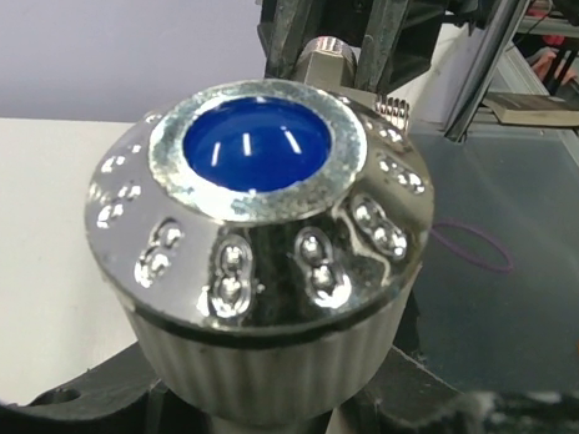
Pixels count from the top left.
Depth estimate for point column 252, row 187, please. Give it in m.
0.070 m.
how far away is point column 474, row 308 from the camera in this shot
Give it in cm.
68.0 cm.
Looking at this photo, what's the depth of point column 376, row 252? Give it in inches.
2.6 in.
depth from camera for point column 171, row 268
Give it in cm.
6.3 cm.
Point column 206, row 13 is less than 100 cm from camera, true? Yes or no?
Yes.
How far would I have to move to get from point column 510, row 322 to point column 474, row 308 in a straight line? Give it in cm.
4.8 cm.
